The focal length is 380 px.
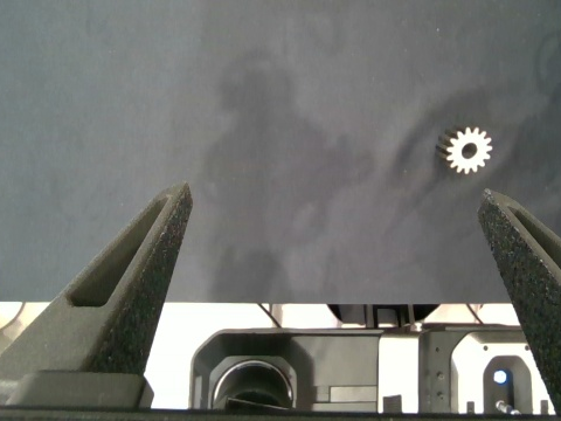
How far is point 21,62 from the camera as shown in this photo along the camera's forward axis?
1.045 ft

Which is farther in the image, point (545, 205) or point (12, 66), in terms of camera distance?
point (545, 205)

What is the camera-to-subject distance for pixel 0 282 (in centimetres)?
38.9

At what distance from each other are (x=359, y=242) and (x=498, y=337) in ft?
0.905

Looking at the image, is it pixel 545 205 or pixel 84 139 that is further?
pixel 545 205

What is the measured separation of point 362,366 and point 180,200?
0.428 m

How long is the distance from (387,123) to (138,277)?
301 mm

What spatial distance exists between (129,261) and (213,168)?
0.875ft

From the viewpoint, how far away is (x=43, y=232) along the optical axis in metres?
0.371

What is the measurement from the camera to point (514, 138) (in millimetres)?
349

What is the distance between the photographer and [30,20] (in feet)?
1.011

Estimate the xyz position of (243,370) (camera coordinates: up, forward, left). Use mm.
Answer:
(-182, 435, 41)

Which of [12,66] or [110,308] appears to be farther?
[12,66]

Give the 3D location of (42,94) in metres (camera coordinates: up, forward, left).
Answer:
(0.097, 0.327, 0.198)

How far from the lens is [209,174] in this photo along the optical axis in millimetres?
355

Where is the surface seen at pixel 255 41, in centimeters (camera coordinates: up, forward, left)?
(14.0, 31.6, 2.0)

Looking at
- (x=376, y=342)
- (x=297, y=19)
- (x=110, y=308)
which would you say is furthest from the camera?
(x=376, y=342)

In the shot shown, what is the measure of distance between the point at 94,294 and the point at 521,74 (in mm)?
383

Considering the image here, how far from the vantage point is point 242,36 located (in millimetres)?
314

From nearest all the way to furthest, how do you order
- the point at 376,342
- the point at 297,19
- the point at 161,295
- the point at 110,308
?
the point at 110,308 → the point at 161,295 → the point at 297,19 → the point at 376,342

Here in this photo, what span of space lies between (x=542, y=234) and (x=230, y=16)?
0.289 m

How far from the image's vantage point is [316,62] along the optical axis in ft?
1.058

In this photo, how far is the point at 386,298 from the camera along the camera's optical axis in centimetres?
40.9
